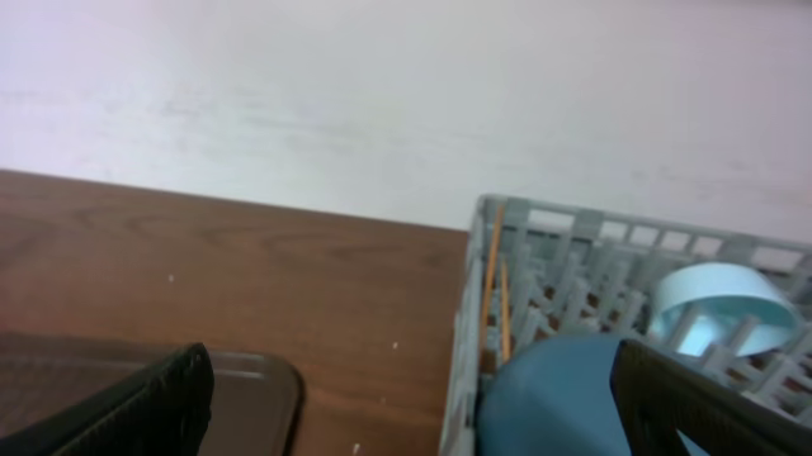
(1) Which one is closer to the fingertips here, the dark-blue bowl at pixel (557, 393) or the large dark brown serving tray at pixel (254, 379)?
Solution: dark-blue bowl
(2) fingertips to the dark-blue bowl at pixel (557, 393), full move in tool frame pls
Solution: right by 0.108 m, then down by 0.154 m, then forward by 0.141 m
